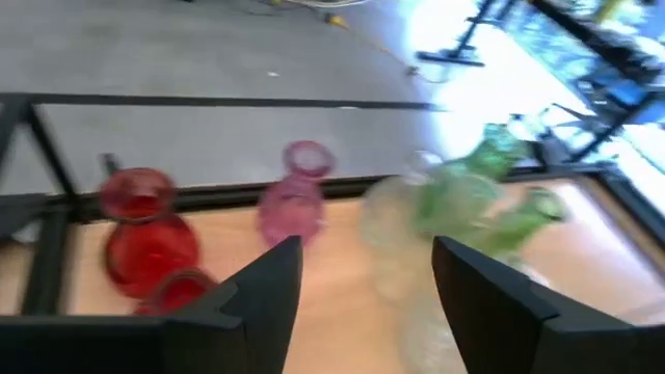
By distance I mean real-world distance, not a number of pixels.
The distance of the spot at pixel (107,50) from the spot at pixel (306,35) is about 1.21 metres.
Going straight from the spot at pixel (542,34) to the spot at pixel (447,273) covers 3.62 metres.
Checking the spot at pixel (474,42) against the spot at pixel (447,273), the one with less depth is the spot at pixel (447,273).
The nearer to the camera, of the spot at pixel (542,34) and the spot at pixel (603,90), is the spot at pixel (603,90).
